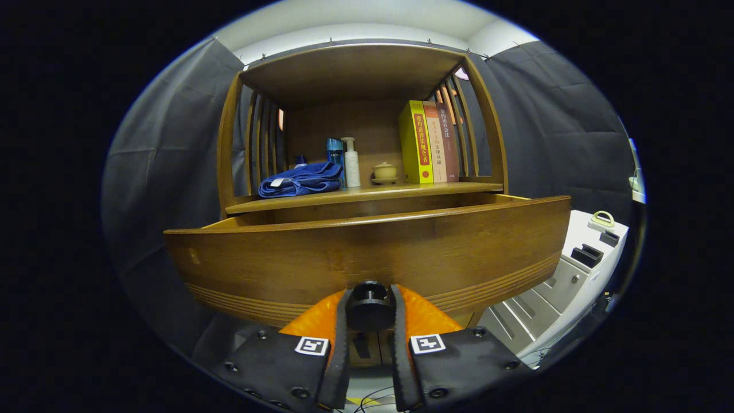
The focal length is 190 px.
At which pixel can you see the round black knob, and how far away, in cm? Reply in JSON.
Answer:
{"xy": [370, 305], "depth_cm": 10.8}

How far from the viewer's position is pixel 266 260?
0.471 ft

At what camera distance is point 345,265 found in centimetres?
14.7

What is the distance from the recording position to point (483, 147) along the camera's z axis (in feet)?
3.068

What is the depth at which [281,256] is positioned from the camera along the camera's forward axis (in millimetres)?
143

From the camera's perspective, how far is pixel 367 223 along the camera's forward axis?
142 millimetres

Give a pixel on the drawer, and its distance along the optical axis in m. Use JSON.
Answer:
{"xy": [367, 261], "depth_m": 0.147}

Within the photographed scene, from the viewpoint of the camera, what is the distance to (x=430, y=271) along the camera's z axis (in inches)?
5.98

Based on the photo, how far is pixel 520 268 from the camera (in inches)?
6.28

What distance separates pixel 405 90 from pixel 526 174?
3.497 feet

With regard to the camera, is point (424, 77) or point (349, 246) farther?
point (424, 77)

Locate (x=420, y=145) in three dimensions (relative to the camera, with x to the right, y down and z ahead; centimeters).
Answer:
(12.9, -21.0, 46.1)

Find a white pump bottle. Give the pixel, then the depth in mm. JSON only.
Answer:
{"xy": [351, 162], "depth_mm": 584}

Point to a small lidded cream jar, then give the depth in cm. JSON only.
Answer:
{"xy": [385, 171], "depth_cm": 55.9}

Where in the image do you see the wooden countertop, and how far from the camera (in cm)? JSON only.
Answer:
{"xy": [367, 192], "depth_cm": 29.7}

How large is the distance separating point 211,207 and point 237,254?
0.776m

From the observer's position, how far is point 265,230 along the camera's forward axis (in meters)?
0.139

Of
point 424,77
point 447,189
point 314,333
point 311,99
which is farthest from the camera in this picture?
point 311,99

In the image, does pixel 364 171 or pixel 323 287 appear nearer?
pixel 323 287

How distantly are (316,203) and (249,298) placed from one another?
0.641ft

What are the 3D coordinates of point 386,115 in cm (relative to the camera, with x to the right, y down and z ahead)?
(5.4, -41.5, 59.9)

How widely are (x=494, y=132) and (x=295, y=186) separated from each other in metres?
0.433

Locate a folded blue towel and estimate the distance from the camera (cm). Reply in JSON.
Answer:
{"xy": [301, 179], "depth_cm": 38.3}
